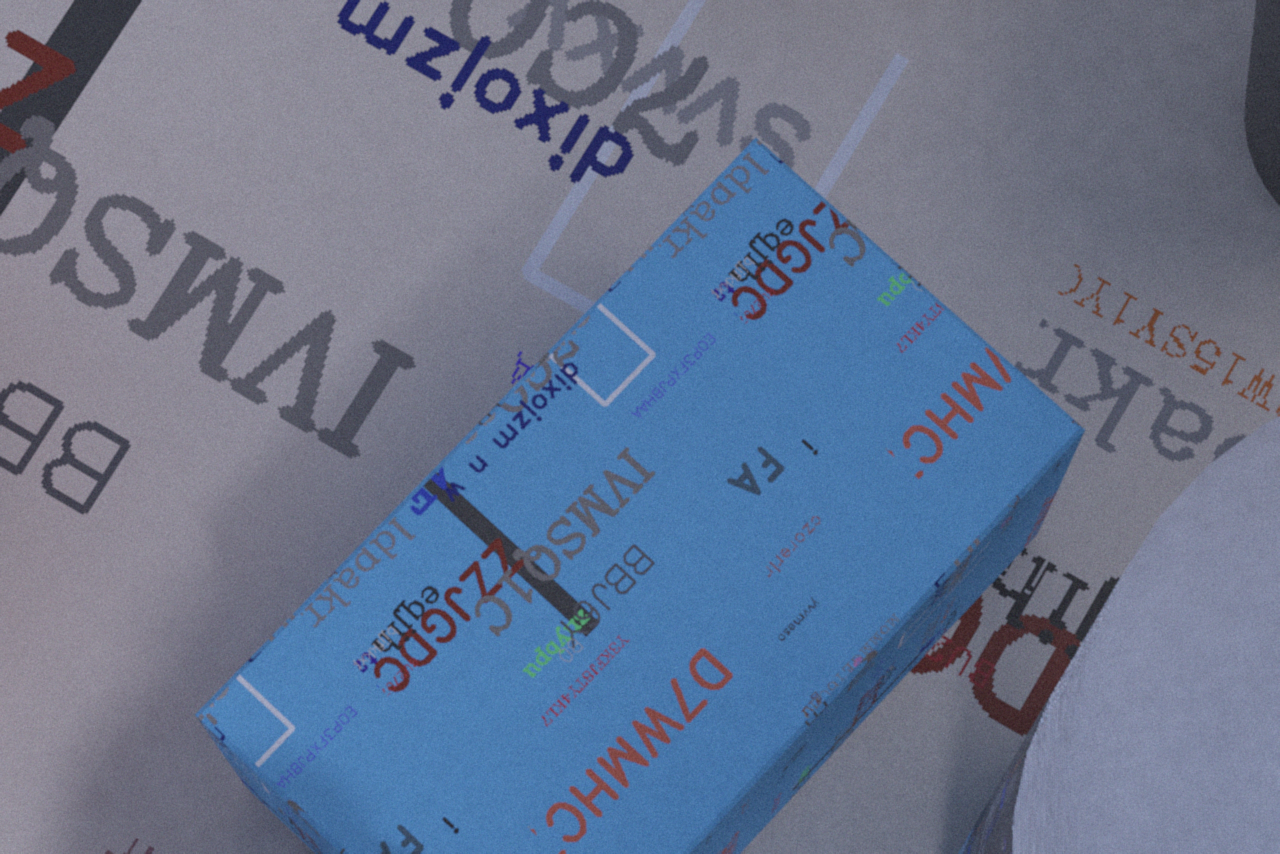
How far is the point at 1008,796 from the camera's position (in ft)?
1.648

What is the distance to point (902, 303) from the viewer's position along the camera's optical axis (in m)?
0.581

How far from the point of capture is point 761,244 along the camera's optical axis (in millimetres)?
584

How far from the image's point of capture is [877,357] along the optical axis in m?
0.579

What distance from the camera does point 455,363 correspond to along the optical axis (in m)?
0.658

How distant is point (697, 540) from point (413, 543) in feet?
0.137

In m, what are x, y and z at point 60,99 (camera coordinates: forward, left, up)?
(0.669, 0.100, 0.056)

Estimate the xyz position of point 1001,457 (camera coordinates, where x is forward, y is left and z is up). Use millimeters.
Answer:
(576, -54, -5)

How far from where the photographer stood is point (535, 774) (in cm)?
56.5

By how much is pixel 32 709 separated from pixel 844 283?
0.527ft

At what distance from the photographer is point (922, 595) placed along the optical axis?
57.1cm

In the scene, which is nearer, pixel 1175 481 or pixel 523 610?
pixel 523 610

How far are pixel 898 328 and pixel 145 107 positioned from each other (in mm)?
157

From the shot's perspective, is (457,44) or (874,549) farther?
(457,44)

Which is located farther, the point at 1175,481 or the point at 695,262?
the point at 1175,481

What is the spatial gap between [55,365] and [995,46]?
0.558 ft

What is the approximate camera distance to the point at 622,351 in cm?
58.0
